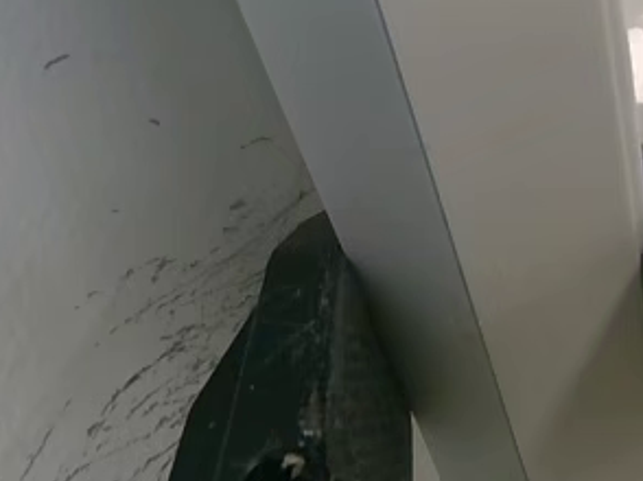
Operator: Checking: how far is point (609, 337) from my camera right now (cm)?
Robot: 7.8 cm.
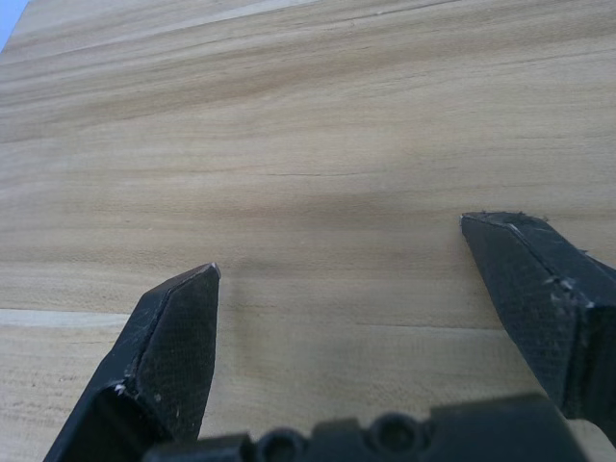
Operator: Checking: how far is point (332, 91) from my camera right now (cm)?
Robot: 14.7 cm.
